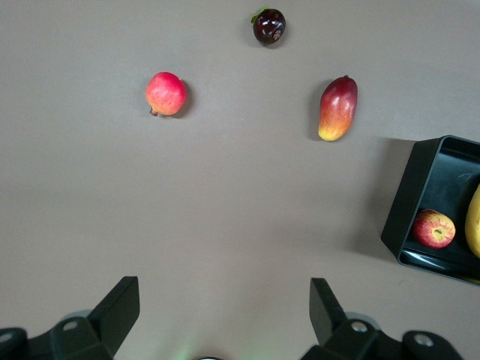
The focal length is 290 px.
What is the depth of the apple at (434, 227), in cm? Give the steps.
Real size: about 6.7 cm
Endpoints: (427, 246), (440, 213)
Size in pixels = sqrt((440 - 427)^2 + (246 - 213)^2) = 35 px
Depth = focal length * real size / size in pixels = 290 * 6.7 / 35 = 55.5 cm
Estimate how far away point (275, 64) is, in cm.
58.2
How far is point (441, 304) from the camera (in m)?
0.637
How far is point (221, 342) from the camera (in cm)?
68.3
